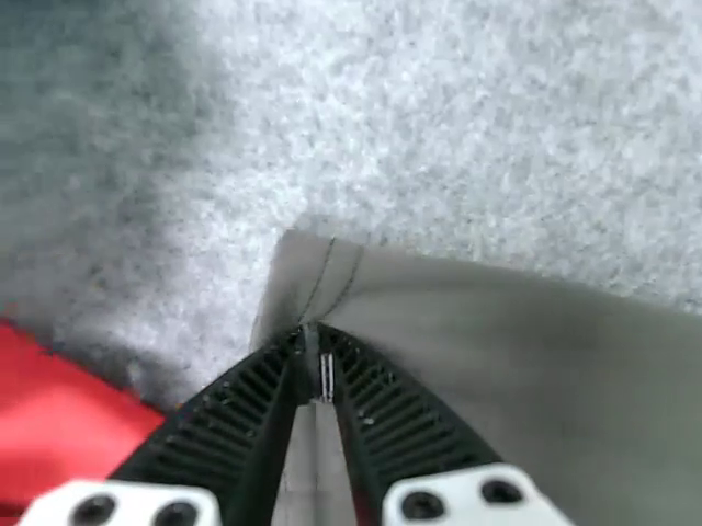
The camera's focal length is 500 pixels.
<question>How far does the camera sit from the point at (264, 359)?</question>
<answer>112 millimetres</answer>
<question>Please determine whether the point at (329, 45) is closer to the camera than the point at (633, 496). True or false?</question>
<answer>true</answer>
<question>How much distance separates the camera from the point at (439, 136)?</question>
<answer>109 millimetres</answer>
<question>What is the depth value of the point at (633, 23)?</question>
<answer>104 millimetres</answer>
<question>What depth does the camera see the point at (36, 316) at?</question>
<answer>119 millimetres</answer>
<question>Depth estimate for the point at (338, 309), please.</question>
<answer>119 millimetres</answer>
<question>Taking depth into account, what's the distance between the point at (36, 316) and the point at (633, 23)?</question>
<answer>148 millimetres</answer>
